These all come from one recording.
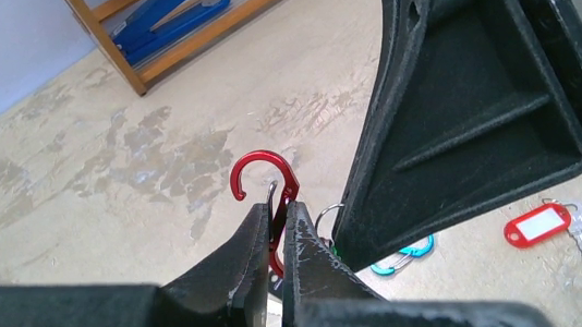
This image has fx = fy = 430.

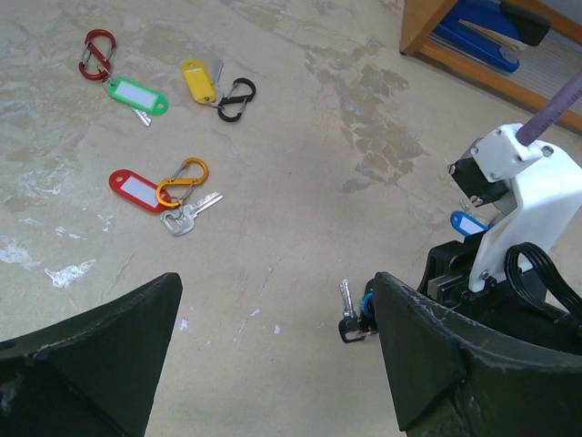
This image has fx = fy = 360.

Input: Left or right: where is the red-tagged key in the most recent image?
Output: Left.
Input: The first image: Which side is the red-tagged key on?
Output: Right.
